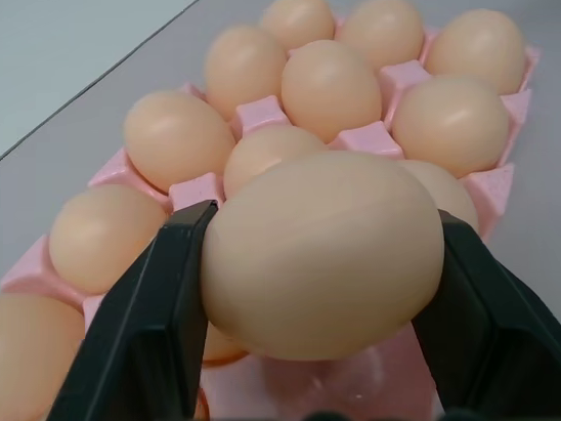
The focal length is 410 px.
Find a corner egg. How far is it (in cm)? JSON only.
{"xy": [480, 45], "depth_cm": 16.1}
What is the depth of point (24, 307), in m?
0.113
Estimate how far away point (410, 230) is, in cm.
6.9
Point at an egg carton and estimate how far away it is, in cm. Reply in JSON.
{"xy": [243, 396], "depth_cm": 9.1}
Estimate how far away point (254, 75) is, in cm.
16.5
